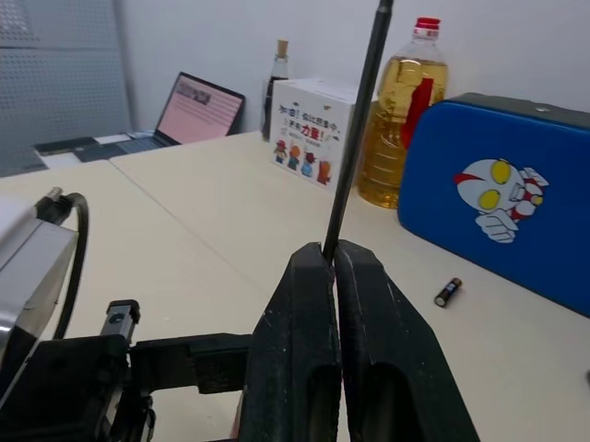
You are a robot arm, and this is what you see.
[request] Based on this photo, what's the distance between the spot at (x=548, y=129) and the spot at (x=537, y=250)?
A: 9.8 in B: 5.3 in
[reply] B
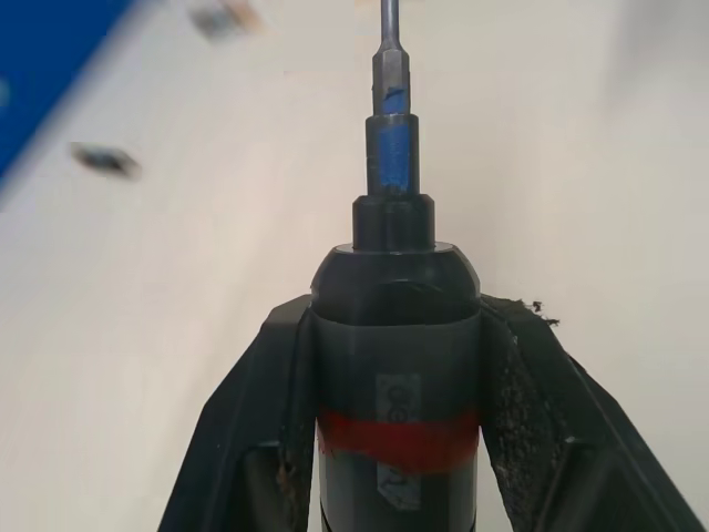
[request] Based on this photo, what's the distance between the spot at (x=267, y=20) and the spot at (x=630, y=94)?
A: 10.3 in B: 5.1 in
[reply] A
